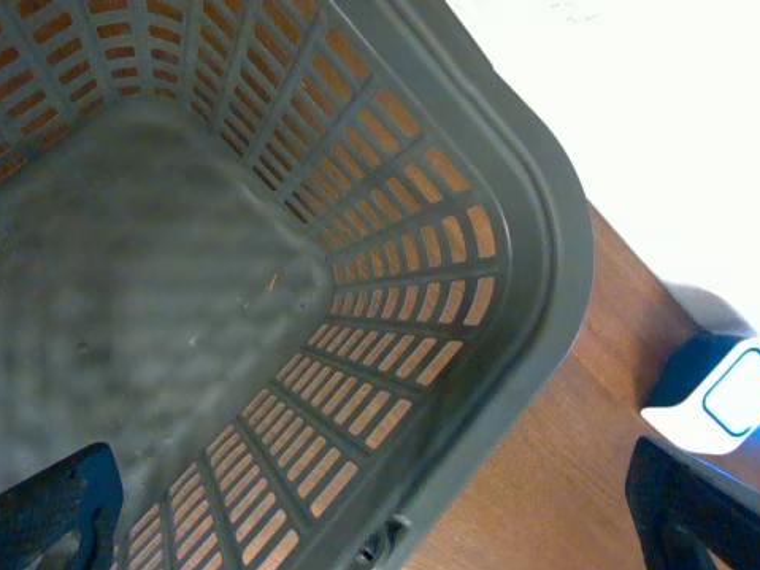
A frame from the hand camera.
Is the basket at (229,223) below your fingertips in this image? No.
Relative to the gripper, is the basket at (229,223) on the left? yes
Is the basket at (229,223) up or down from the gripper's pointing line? The gripper should go down.
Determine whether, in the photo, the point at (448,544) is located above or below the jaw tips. In the photo, the point at (448,544) is below the jaw tips.
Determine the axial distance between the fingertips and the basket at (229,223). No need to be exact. Something like 0.33 m.
